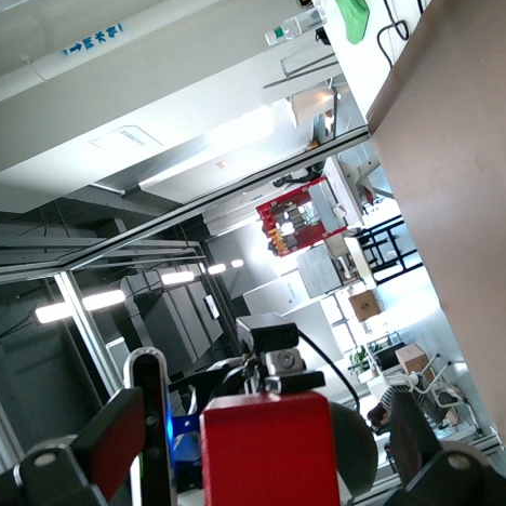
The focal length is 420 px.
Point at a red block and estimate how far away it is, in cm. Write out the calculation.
Location: (268, 443)
Edges: (202, 452), (333, 448)
Size in the image = √((333 − 202)² + (452 − 448)²) = 131 px
Real size ≈ 6.4 cm
Depth = focal length × real size ÷ size in the image = 420 × 6.4 ÷ 131 = 20.5 cm
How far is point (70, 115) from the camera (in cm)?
271.8
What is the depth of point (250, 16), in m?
2.609
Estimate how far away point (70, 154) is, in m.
2.940
